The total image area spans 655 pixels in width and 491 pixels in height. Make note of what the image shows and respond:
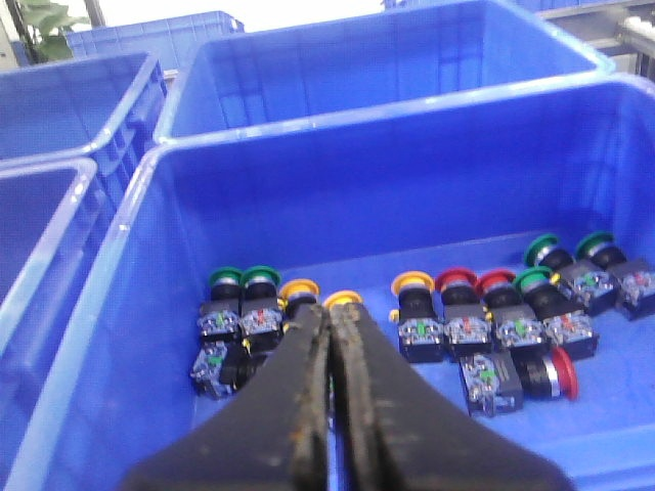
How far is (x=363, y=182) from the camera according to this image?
0.468 metres

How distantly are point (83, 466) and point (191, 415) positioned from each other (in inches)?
6.30

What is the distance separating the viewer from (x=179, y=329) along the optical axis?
0.400m

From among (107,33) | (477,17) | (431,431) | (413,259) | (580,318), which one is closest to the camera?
(431,431)

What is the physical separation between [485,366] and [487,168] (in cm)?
18.7

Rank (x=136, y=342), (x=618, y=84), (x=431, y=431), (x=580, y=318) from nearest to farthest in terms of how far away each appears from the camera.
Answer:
(x=431, y=431)
(x=136, y=342)
(x=580, y=318)
(x=618, y=84)

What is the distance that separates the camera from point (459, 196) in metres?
0.488

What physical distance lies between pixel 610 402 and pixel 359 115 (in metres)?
0.293

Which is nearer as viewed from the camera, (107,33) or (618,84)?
(618,84)

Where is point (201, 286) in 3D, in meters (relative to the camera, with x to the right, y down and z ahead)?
(-0.119, 0.060, 0.470)

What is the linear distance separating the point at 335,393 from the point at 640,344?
378 mm

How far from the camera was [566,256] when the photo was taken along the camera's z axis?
0.449 meters

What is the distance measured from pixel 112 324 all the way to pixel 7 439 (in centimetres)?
7.5

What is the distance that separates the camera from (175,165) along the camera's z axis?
433mm

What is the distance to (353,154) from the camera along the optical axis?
450 millimetres

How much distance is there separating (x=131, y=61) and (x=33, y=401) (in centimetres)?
51.9

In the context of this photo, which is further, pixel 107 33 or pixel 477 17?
pixel 107 33

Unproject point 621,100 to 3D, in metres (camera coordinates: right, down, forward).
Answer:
(0.253, -0.105, 0.437)

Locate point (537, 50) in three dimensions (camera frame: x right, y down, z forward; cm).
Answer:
(23.6, -19.4, 57.0)

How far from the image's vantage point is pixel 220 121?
0.716 meters

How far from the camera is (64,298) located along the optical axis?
329mm

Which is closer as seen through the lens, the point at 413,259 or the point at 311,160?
the point at 311,160

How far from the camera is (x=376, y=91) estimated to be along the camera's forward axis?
2.485ft
